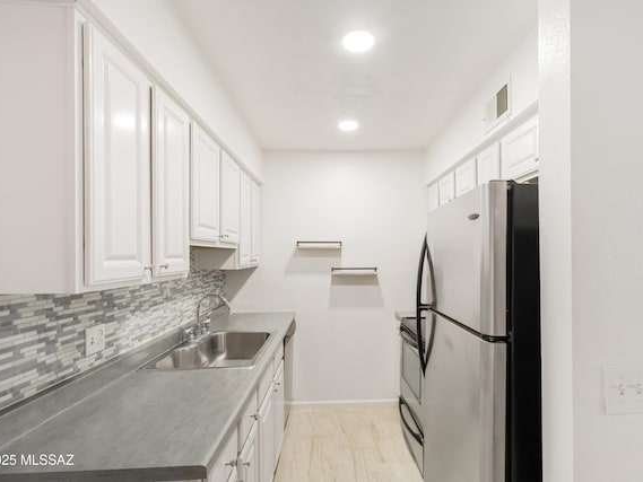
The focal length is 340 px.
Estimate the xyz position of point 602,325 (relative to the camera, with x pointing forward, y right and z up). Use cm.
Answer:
(87, 76, -23)

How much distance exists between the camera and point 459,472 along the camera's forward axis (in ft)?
4.55

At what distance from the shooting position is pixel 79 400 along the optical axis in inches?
49.6

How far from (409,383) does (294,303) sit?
4.32 feet

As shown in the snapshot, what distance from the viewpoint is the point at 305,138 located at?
3.13 meters

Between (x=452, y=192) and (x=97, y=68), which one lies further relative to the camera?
(x=452, y=192)

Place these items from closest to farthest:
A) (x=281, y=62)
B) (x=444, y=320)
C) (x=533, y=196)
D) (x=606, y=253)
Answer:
(x=606, y=253) → (x=533, y=196) → (x=444, y=320) → (x=281, y=62)

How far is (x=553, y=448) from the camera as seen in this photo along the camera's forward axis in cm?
93

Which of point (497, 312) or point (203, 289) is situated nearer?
point (497, 312)

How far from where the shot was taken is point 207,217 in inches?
75.4

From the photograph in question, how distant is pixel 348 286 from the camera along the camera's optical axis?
11.2 ft

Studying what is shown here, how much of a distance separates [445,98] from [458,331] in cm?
163

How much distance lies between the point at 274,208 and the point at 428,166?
63.0 inches

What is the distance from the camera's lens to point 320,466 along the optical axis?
7.88 ft

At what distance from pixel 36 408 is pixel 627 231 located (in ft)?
5.97

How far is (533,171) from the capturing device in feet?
5.08

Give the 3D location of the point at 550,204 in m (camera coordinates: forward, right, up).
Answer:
(0.96, 0.67, 0.11)

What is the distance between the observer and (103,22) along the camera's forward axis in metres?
1.02

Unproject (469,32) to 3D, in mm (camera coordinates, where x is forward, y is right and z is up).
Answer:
(1566, 704, 992)

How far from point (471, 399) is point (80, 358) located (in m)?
1.51

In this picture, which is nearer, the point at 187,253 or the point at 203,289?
the point at 187,253

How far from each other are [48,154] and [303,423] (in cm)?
288

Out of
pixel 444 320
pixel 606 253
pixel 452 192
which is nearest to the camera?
pixel 606 253
